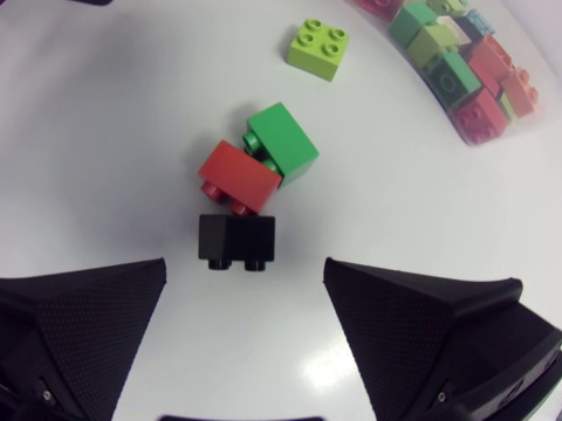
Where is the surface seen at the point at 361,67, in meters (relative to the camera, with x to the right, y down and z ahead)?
(0.058, -0.097, 0.160)

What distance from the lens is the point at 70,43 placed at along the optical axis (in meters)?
0.140

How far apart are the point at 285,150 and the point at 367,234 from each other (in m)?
0.069

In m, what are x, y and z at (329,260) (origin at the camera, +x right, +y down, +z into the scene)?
(0.022, 0.022, 0.114)

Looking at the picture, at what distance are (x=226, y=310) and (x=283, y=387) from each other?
5.9cm

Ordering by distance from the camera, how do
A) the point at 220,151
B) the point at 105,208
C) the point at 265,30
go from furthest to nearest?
1. the point at 265,30
2. the point at 105,208
3. the point at 220,151

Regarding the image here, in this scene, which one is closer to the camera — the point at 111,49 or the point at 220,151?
the point at 220,151

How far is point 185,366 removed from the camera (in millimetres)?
126

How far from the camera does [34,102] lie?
0.131 m

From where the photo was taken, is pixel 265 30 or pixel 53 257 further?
pixel 265 30

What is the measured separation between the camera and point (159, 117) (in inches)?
5.54

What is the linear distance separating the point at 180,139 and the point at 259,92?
55mm

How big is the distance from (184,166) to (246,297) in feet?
0.259

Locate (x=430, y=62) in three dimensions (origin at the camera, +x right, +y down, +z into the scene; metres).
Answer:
(0.110, -0.101, 0.146)

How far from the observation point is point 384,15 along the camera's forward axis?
0.486 feet

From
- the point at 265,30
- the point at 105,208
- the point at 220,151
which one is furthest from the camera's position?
the point at 265,30

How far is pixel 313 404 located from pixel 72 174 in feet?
0.684

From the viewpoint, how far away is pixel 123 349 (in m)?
0.071

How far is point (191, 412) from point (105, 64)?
24.4 centimetres

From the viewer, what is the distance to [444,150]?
15.9 cm

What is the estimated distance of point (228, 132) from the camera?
14.4 cm

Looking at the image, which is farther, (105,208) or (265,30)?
(265,30)

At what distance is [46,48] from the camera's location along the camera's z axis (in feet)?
0.448
